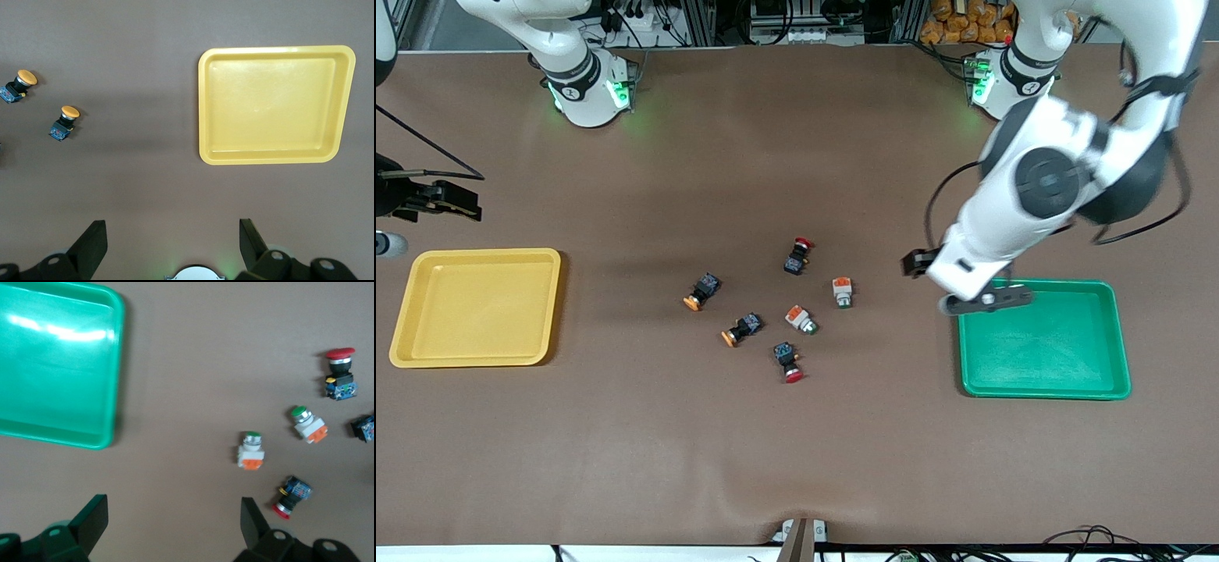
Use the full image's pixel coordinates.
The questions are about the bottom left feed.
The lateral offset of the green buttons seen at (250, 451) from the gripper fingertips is 12 centimetres to the right.
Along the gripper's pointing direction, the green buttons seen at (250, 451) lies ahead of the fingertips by 22 centimetres.
